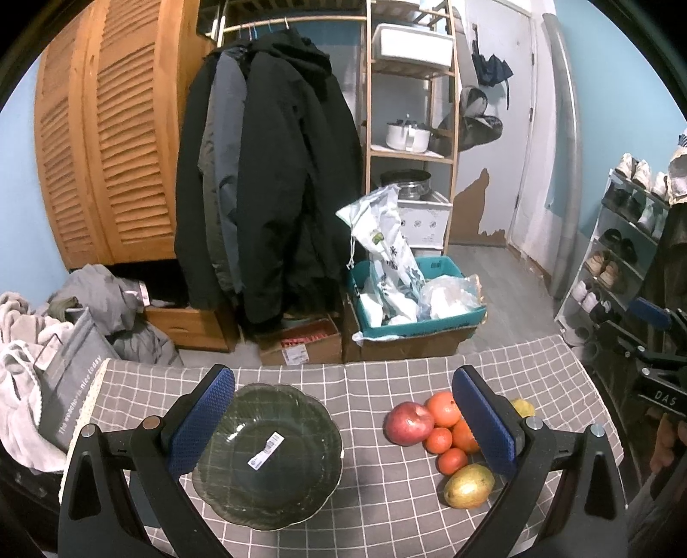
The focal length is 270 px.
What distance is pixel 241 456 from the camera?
329 millimetres

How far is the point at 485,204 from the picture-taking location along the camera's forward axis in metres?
1.632

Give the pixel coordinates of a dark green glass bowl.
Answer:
(269, 453)

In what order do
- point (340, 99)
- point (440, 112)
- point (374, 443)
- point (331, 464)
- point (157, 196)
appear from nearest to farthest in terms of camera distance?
point (331, 464), point (374, 443), point (157, 196), point (340, 99), point (440, 112)

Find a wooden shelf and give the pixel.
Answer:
[411,155]

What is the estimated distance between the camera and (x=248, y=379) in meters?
0.441

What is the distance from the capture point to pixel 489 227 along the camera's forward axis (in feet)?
5.718

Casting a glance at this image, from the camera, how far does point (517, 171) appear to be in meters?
1.482

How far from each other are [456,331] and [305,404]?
47.8 cm

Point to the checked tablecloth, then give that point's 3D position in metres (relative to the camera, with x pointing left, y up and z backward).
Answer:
(378, 507), at (-0.050, -0.314, -0.260)

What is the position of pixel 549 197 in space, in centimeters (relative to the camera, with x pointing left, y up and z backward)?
(-141.1, 57.8, -133.4)

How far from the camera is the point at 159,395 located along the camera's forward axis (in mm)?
389

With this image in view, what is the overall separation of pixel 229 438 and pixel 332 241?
50.3cm

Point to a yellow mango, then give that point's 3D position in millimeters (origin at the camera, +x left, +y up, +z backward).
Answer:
(469, 486), at (-172, -276, -241)

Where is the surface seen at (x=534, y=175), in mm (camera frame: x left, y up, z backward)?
(-1349, 754, -1402)

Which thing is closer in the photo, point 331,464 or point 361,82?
point 331,464

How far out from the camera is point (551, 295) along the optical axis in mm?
1302

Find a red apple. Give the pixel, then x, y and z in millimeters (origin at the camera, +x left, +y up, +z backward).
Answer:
[408, 423], at (-95, -207, -330)

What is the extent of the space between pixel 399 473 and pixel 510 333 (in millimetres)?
1039

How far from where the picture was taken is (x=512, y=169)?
1.476 metres

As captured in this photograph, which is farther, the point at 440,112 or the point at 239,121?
the point at 440,112

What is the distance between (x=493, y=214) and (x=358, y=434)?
72.95 inches
